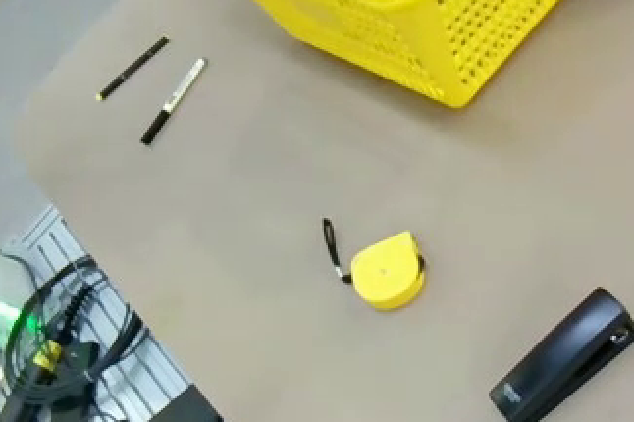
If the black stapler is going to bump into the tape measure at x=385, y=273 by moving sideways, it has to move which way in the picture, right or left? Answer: Left
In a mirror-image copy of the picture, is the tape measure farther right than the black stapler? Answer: Yes
